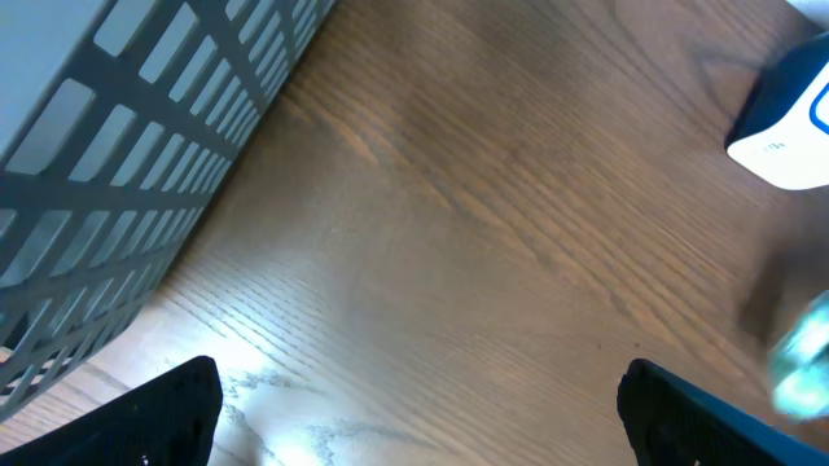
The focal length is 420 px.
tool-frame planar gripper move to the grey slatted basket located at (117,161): 10 cm left, then 3 cm up
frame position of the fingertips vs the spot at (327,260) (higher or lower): lower
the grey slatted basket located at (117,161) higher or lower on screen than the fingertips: higher
